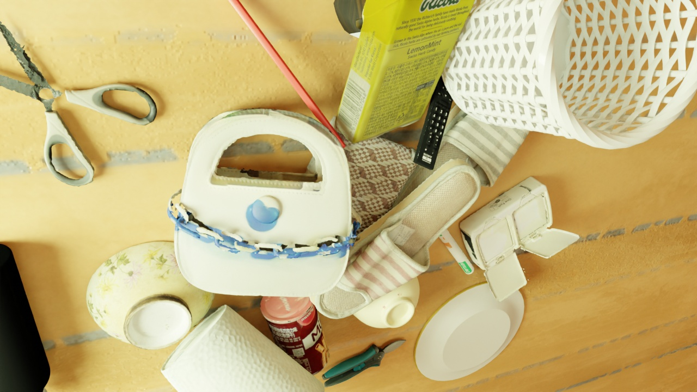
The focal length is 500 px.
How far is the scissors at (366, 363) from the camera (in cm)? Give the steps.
Edges: (324, 384), (404, 339)
Physical size across the view: about 14.9 cm
Apparent size = sqrt((404 - 324)^2 + (384 - 339)^2) = 92 px
Distance from the camera = focal length * physical size / apparent size = 500 * 14.9 / 92 = 81.0 cm
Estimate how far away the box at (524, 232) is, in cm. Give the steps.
Edges: (468, 255), (550, 201)
Physical size across the view: about 15.0 cm
Apparent size = sqrt((550 - 468)^2 + (255 - 201)^2) = 98 px
Distance from the camera = focal length * physical size / apparent size = 500 * 15.0 / 98 = 76.5 cm
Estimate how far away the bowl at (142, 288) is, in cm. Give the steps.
Edges: (88, 310), (173, 243)
Physical size across the view: about 12.5 cm
Apparent size = sqrt((173 - 88)^2 + (310 - 243)^2) = 108 px
Distance from the camera = focal length * physical size / apparent size = 500 * 12.5 / 108 = 57.9 cm
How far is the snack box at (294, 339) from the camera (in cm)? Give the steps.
Edges: (280, 297), (314, 374)
Physical size across the view: about 11.5 cm
Apparent size = sqrt((314 - 280)^2 + (374 - 297)^2) = 84 px
Distance from the camera = focal length * physical size / apparent size = 500 * 11.5 / 84 = 68.5 cm
